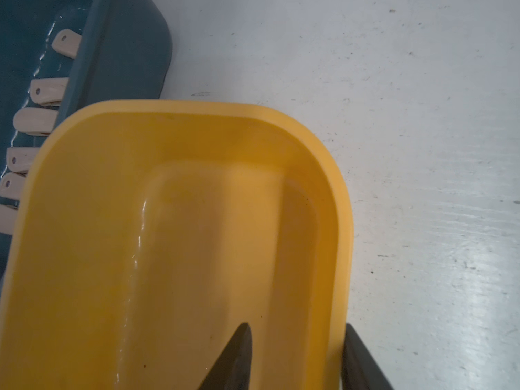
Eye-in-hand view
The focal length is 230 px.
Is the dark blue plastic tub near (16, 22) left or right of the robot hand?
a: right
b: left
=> b
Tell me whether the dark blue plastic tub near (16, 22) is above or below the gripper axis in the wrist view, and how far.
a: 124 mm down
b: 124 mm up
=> b
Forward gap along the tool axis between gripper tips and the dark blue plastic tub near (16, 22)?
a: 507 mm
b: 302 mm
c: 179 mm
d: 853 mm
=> c
